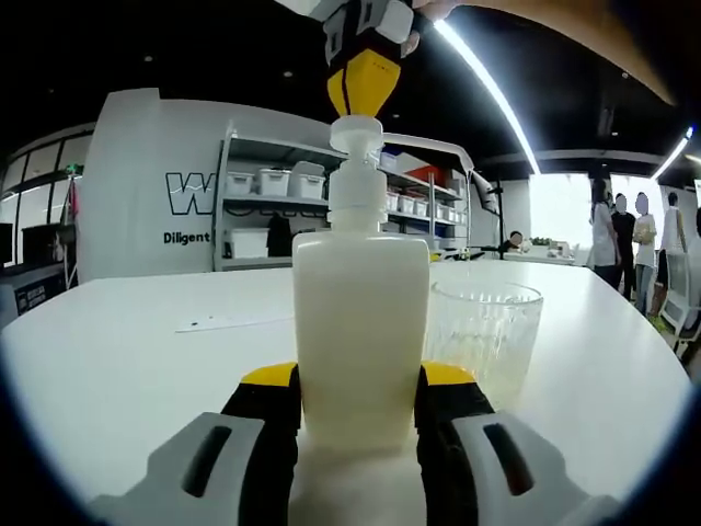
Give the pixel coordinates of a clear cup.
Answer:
[484, 329]

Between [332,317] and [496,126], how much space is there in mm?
4320

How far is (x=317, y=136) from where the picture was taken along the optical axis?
272.2cm

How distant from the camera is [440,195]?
13.030 ft

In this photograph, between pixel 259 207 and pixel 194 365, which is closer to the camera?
pixel 194 365

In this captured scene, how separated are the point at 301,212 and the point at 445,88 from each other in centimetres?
243.6

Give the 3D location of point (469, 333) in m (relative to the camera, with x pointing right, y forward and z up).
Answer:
(0.061, 0.110, -0.037)

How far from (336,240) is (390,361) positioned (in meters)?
0.053

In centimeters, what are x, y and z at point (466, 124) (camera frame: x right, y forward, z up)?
(179.9, 296.1, 228.8)

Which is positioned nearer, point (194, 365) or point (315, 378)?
point (315, 378)

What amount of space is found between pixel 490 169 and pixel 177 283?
563.2 centimetres

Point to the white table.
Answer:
[130,340]

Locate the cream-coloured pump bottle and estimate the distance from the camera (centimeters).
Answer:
[359,329], 8.7 centimeters

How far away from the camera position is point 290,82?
191.3cm

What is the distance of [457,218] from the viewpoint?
416.3cm

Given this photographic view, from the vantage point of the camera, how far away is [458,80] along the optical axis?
6.317ft

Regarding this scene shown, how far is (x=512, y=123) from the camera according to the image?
2188mm

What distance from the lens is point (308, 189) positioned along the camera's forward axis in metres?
2.070

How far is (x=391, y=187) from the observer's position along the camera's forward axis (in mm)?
3536

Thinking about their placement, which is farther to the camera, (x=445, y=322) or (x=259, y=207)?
(x=259, y=207)
